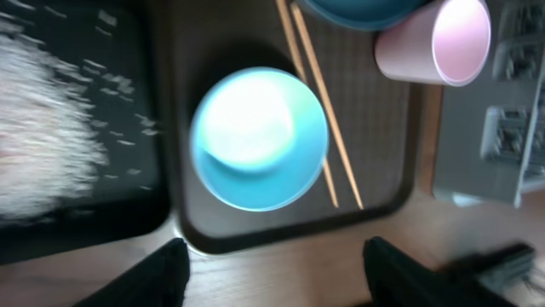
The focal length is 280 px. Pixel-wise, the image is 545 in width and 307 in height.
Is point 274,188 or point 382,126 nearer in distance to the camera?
point 274,188

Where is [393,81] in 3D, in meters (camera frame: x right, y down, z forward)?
(0.144, -0.087, 0.332)

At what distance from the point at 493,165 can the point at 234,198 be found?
0.305 m

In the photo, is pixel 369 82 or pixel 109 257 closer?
pixel 109 257

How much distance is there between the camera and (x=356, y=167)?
1.100 feet

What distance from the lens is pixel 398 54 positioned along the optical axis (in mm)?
275

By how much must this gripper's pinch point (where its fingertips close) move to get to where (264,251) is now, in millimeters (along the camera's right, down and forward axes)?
(-10, 78, 219)

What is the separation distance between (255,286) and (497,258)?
459 millimetres

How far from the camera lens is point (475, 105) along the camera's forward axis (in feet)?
1.096

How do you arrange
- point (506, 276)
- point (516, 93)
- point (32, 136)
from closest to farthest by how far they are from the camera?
point (32, 136) < point (516, 93) < point (506, 276)

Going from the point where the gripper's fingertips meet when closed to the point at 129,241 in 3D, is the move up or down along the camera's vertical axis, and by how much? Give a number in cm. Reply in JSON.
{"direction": "down", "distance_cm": 4.8}

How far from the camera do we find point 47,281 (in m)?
0.238

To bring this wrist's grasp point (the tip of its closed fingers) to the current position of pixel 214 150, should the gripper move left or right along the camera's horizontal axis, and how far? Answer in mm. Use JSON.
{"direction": "left", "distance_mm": 56}

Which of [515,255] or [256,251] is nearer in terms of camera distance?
[256,251]

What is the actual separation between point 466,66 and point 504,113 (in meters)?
0.099

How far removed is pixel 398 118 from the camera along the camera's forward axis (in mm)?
345

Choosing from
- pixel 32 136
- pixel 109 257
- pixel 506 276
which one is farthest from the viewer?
pixel 506 276

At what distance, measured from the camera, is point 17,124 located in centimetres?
20.3

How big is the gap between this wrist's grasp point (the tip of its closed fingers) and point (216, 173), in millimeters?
169

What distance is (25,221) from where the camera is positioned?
22.0cm

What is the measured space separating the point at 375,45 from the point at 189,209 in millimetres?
268

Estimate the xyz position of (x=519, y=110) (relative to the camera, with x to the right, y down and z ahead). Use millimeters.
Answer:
(266, -47, 297)

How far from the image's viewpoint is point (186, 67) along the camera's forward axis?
24.3cm

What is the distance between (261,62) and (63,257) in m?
0.249

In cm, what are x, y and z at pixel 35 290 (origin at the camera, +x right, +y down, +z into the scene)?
(-20.5, 11.7, 23.5)

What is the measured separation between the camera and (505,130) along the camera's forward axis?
312 mm

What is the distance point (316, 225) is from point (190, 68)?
0.219 metres
